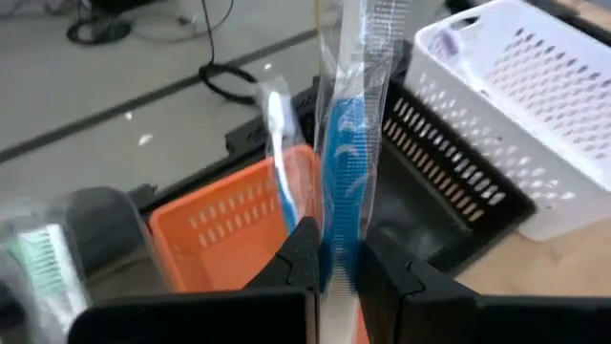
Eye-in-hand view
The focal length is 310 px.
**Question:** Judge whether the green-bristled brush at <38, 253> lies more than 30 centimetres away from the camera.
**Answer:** no

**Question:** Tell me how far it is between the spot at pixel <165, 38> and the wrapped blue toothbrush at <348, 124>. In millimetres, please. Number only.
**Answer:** 1998

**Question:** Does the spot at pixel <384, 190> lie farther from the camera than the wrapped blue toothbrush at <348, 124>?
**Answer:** yes

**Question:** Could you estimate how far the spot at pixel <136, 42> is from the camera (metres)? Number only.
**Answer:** 1.704

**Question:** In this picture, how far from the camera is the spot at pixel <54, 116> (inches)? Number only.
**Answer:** 54.6

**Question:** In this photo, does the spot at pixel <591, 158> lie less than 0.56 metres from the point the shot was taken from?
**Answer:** yes

